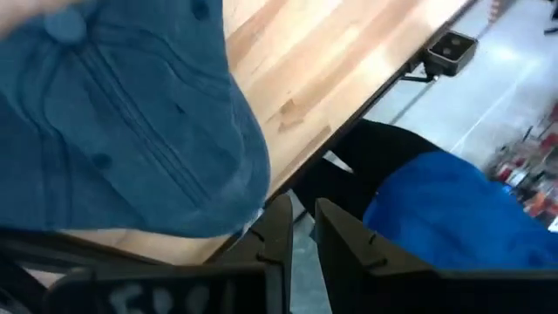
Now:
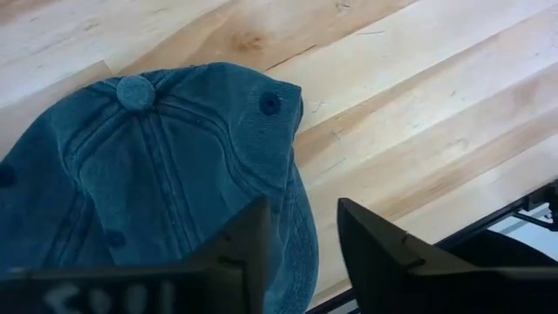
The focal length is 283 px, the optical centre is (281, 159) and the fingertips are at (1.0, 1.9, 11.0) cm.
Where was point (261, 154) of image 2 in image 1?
[206, 56]
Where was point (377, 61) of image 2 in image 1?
out of view
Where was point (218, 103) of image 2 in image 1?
[148, 21]
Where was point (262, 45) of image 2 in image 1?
out of view
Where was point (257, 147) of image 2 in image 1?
[200, 50]
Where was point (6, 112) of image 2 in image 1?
out of view
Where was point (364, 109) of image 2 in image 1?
[272, 6]
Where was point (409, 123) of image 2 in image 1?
[311, 14]
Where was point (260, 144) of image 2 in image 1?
[201, 47]
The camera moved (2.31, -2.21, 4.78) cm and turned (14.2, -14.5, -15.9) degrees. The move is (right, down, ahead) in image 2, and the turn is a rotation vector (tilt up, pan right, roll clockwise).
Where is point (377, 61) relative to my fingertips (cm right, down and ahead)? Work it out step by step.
In image 1: out of view, so can't triangulate
Depth ≈ 21.2 cm
Right of the camera = (x − centre x) × depth ÷ focal length = (377 − 281) × 21.2 ÷ 283 = 7.2 cm
Down from the camera = (y − centre y) × depth ÷ focal length = (61 − 159) × 21.2 ÷ 283 = -7.3 cm
From the fingertips = (right, down, depth) − fingertips = (7.2, -7.3, 21.2) − (1.0, 1.9, 11.0) = (6.2, -9.2, 10.2) cm
Between the fingers? no
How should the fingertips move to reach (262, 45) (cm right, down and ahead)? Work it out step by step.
In image 1: out of view, so can't triangulate
Depth ≈ 18.3 cm
Right of the camera = (x − centre x) × depth ÷ focal length = (262 − 281) × 18.3 ÷ 283 = -1.2 cm
Down from the camera = (y − centre y) × depth ÷ focal length = (45 − 159) × 18.3 ÷ 283 = -7.4 cm
From the fingertips = (right, down, depth) − fingertips = (-1.2, -7.4, 18.3) − (1.0, 1.9, 11.0) = (-2.2, -9.3, 7.3) cm
Between the fingers? no
